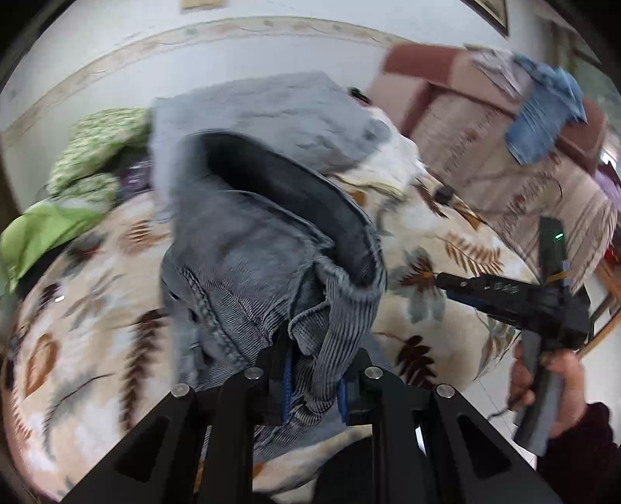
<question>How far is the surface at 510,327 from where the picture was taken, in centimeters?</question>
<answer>30.8 cm</answer>
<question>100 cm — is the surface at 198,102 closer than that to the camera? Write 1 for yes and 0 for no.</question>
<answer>1</answer>
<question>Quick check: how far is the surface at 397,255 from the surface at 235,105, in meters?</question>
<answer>0.561 m</answer>
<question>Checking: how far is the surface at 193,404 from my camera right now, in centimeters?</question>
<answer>6.3 cm</answer>
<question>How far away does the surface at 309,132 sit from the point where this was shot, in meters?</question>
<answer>0.532 m</answer>
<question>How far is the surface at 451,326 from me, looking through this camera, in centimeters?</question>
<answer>30.7 cm</answer>
